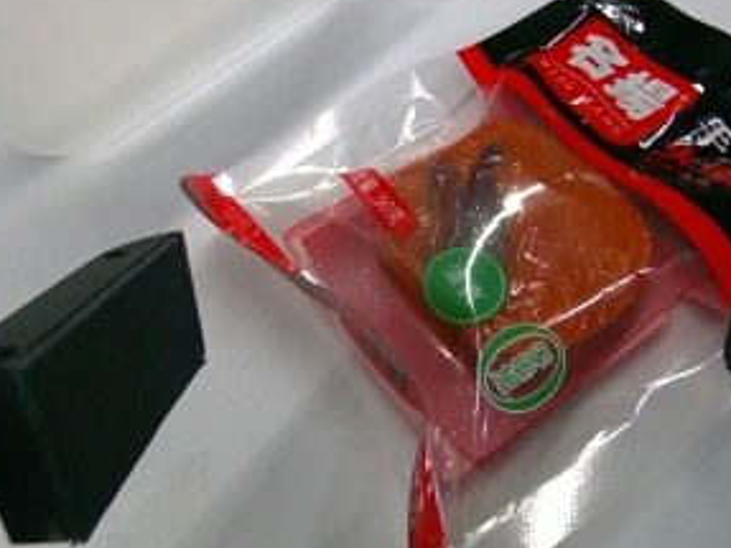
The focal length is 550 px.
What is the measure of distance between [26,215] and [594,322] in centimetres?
16.0

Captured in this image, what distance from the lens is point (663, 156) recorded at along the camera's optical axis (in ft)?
0.441

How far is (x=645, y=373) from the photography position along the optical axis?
0.394ft

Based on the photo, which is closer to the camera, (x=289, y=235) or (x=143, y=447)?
(x=143, y=447)

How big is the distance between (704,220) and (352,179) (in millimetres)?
82

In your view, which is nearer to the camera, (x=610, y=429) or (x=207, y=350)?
(x=610, y=429)

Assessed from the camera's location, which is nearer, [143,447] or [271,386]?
[143,447]

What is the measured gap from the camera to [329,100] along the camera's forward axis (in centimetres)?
17.6

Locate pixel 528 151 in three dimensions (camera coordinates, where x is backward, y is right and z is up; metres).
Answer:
(-0.130, 0.040, 0.030)

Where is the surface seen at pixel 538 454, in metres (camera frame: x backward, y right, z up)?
(-0.116, 0.037, -0.039)

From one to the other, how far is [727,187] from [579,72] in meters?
0.053

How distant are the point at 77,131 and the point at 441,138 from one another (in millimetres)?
108

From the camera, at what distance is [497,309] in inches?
4.27

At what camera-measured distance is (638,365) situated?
4.76 inches

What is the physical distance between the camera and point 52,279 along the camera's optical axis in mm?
159

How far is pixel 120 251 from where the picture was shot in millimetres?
87

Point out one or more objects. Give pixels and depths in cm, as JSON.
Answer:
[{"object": "black-and-red packet", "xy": [548, 235], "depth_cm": 11.7}]

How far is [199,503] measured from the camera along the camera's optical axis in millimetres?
125
